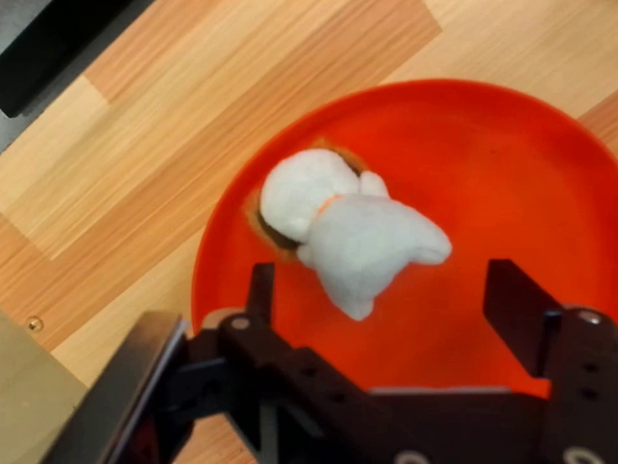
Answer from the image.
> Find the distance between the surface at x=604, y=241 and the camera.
approx. 18.7 cm
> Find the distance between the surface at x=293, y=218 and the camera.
approx. 18.5 cm
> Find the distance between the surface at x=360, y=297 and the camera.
approx. 18.0 cm
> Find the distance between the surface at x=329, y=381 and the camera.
approx. 9.0 cm
